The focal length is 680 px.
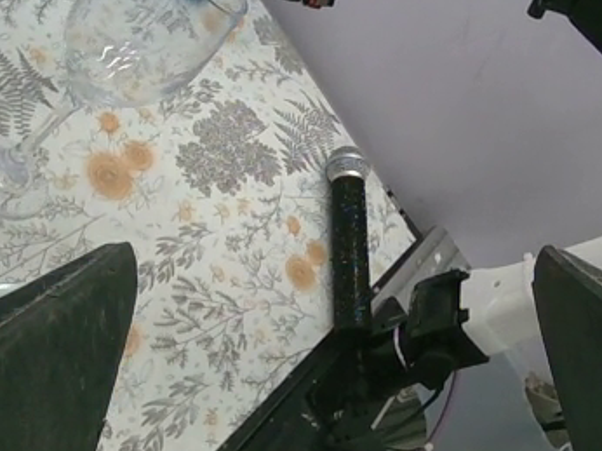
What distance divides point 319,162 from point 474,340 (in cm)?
30.2

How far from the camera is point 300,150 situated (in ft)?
2.627

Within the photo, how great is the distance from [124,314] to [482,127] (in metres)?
0.768

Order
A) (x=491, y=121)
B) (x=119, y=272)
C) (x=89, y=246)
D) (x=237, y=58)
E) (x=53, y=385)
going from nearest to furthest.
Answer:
(x=53, y=385) → (x=119, y=272) → (x=89, y=246) → (x=237, y=58) → (x=491, y=121)

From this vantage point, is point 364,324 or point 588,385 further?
point 364,324

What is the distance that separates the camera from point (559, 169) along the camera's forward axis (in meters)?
0.820

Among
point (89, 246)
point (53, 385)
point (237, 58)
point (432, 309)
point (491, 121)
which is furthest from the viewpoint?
point (491, 121)

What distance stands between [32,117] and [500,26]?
1.742 feet

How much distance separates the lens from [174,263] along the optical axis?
1.979 feet

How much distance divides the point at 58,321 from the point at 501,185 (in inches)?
32.21

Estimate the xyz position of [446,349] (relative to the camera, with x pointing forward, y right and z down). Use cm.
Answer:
(62.5, 13.3, 11.2)

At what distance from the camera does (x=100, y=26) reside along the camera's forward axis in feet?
1.193

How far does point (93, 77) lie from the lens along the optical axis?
0.369m

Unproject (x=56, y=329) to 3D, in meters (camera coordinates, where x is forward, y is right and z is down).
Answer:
(0.113, -0.039, 0.016)

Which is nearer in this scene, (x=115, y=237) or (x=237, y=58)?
(x=115, y=237)

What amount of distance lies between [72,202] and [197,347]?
0.156 metres

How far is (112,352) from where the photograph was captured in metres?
0.139

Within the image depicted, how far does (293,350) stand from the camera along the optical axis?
25.89 inches

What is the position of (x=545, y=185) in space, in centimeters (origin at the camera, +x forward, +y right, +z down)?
(83.8, 30.7, -5.0)

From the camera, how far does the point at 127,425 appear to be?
512mm

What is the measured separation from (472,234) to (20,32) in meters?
0.609

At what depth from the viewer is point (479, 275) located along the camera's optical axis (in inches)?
24.59

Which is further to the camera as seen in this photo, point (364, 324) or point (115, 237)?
point (364, 324)
